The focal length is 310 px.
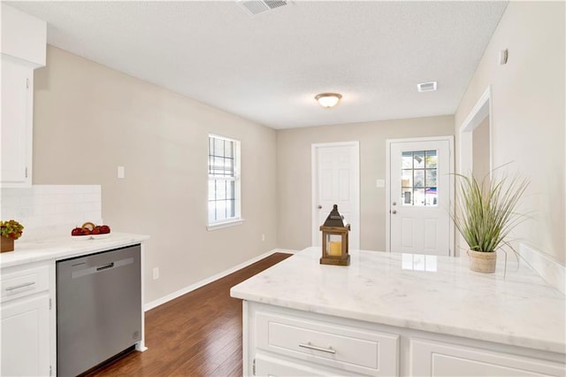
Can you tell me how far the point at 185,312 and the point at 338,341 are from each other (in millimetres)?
2499

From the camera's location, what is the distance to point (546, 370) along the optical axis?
33.0 inches

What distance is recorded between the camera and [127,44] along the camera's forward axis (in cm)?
243

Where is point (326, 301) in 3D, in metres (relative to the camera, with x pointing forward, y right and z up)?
(1.09, 0.15, -0.40)

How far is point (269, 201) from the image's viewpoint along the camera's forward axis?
577cm

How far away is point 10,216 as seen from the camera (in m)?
2.18

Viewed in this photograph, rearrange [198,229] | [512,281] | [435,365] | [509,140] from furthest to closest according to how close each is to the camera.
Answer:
[198,229]
[509,140]
[512,281]
[435,365]

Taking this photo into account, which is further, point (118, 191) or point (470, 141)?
point (470, 141)

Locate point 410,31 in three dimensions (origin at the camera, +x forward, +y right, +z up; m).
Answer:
(2.24, 0.92, 1.14)

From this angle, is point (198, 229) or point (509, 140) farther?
point (198, 229)

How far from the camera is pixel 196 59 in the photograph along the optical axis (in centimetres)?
271

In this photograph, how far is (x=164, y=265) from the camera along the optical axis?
11.2ft

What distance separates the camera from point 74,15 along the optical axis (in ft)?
6.68

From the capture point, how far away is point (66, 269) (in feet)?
6.31

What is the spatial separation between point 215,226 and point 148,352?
199cm

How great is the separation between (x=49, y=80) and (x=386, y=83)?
310 cm

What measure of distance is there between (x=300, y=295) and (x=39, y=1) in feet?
7.58

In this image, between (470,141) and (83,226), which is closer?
(83,226)

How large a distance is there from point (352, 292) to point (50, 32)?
269cm

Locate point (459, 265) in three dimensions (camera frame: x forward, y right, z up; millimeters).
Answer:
(1535, 874, -379)

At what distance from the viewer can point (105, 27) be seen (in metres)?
2.18

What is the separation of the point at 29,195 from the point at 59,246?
0.58 metres

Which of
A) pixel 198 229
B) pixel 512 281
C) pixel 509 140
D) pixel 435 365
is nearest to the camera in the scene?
pixel 435 365
